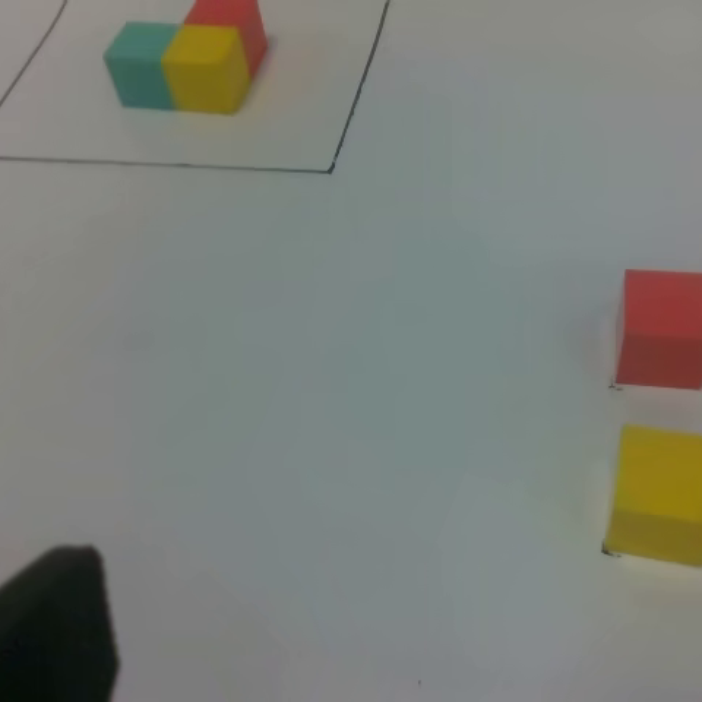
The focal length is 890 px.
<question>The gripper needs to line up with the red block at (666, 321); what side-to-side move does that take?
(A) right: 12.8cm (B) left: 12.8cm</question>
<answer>A</answer>
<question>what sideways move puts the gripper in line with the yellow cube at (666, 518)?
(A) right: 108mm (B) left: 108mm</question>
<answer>A</answer>
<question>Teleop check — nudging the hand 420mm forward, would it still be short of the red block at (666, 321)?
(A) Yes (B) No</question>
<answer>B</answer>
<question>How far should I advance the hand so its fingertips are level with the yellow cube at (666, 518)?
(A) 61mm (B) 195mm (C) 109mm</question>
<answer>B</answer>
